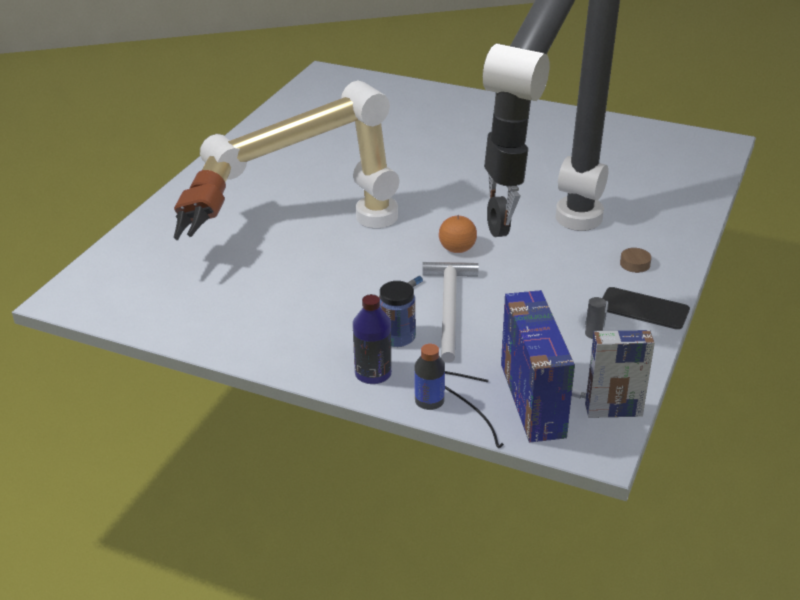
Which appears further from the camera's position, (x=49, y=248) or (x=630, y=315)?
(x=49, y=248)

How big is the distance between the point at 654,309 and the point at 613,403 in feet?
1.043

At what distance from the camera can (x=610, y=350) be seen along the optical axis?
5.663 ft

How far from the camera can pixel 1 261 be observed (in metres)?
3.490

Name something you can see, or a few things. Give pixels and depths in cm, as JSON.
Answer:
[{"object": "bottle", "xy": [429, 378], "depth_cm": 179.0}]

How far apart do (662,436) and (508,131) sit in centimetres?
131.5

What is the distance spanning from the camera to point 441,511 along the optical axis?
259.8cm

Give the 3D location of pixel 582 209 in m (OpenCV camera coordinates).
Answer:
(0.382, -0.189, 2.270)

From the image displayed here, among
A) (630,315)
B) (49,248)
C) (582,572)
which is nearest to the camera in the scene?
(630,315)

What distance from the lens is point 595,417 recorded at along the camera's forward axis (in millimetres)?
1809

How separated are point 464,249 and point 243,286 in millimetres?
447

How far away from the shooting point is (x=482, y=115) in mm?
2723

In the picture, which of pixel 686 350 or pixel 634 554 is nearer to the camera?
pixel 634 554

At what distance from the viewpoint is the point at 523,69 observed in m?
1.690

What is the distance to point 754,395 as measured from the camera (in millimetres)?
2926

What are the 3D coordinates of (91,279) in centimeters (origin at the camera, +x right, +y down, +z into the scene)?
(-61.2, -4.1, 215.5)

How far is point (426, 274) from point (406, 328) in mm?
229

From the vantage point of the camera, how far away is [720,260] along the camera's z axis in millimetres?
3453
